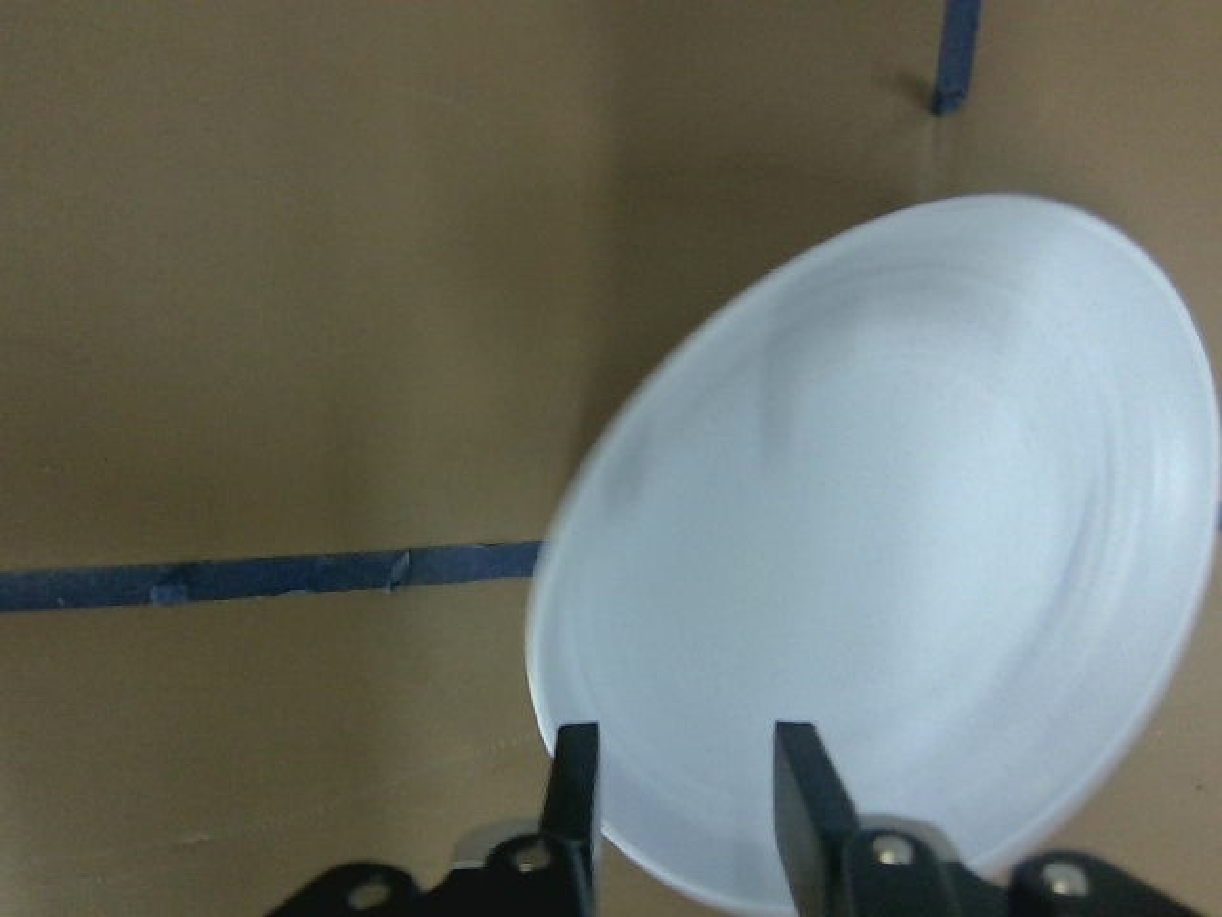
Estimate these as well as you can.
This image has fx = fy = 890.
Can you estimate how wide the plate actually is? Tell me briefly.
The physical width of the plate comes out to 20.8 centimetres.
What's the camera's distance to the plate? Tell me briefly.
The estimated depth of the plate from the camera is 24.7 centimetres.
